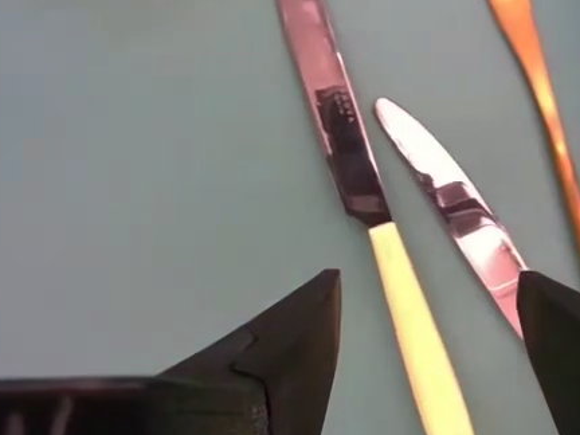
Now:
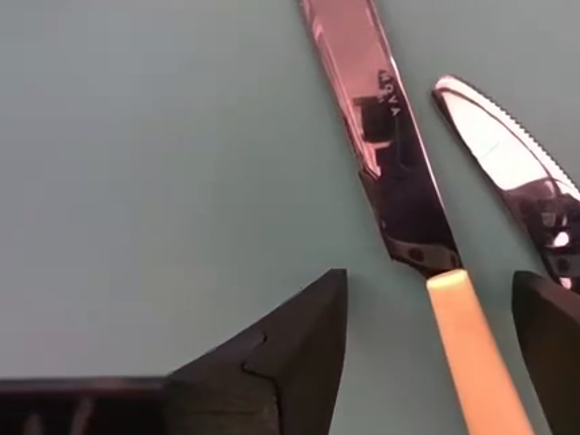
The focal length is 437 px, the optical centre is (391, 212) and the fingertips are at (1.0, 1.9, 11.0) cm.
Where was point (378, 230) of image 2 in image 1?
[338, 194]
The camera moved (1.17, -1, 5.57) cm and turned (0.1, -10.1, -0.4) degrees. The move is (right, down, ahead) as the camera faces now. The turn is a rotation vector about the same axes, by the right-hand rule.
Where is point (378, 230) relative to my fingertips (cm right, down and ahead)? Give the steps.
In image 1: (338, 194)
Lens distortion: small
Without the rotation = (338, 194) rotated by (-0.1, 10.1, 0.4) degrees = (415, 195)
Parallax in x = 415 − 378 = 37 px
Pixels from centre = 415 − 391 = 24 px
Depth = (focal length × move right − pixels from centre × move ahead) / parallax = (437 × 1.17 − 24 × 5.57) / 37 = (511.29 − 133.68) / 37 = 377.61 / 37 = 10.2 cm
Right of the camera = (x − centre x) × depth / focal length = (378 − 391) × 10.2 / 437 = -0.3 cm
Down from the camera = (y − centre y) × depth / focal length = (230 − 212) × 10.2 / 437 = 0.4 cm
From the fingertips = (right, down, depth) − fingertips = (-0.3, 0.4, 10.2) − (1.0, 1.9, 11.0) = (-1.3, -1.5, -0.8) cm
Between the fingers? maybe
